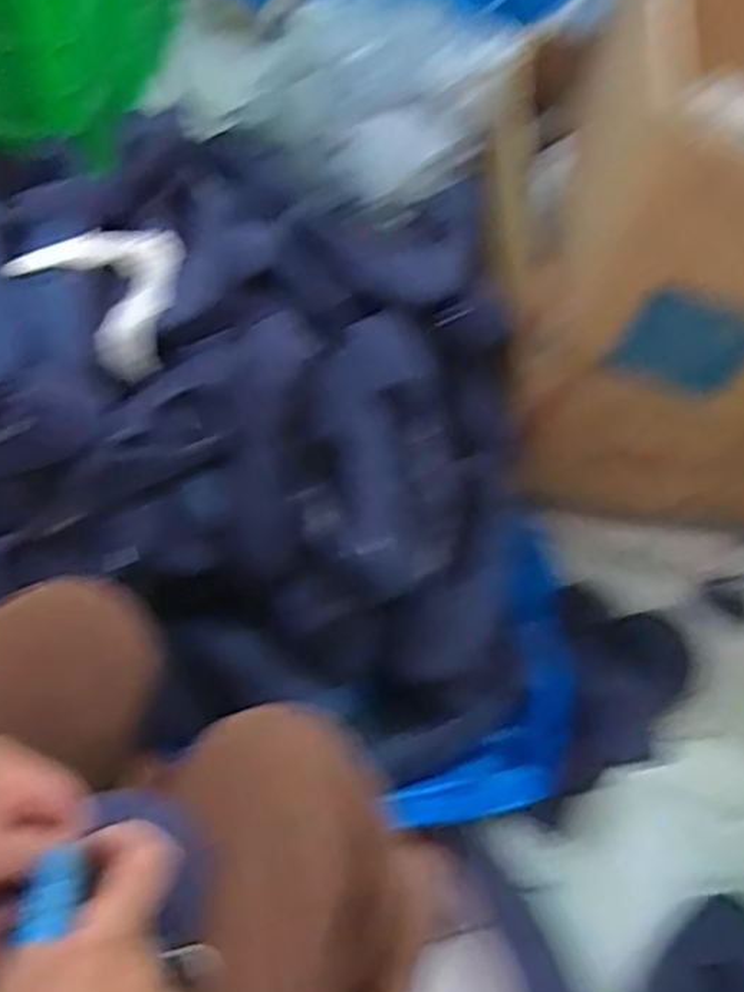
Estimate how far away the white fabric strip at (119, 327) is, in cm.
87.6
